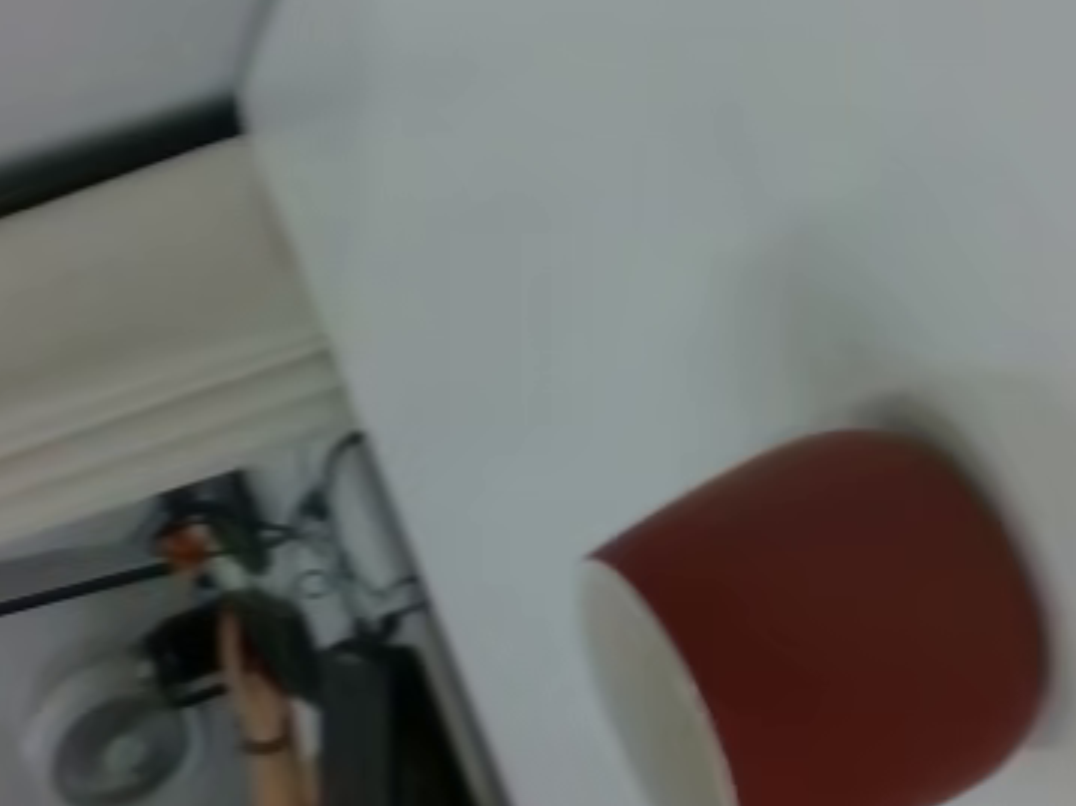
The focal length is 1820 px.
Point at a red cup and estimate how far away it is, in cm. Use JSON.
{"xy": [813, 633], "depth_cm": 38.9}
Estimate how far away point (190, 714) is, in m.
3.024
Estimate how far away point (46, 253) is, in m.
0.951
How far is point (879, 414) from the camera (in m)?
0.448
